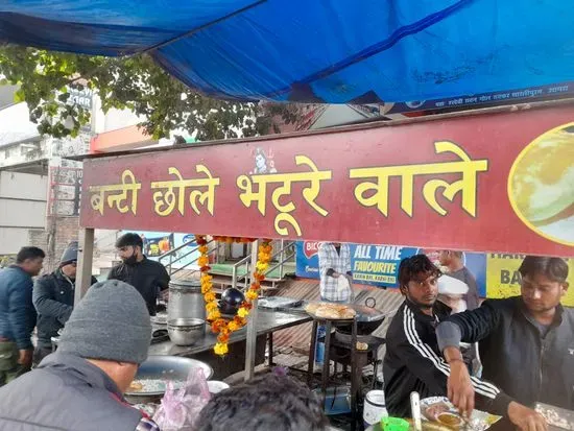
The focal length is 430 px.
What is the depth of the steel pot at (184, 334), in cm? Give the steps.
Edge pixels: (167, 331), (205, 331)
True size ≈ 33.6 cm
Size in the image = 205 - 167 = 38 px
Depth = focal length * true size / size in the image = 430 * 33.6 / 38 = 380.2 cm
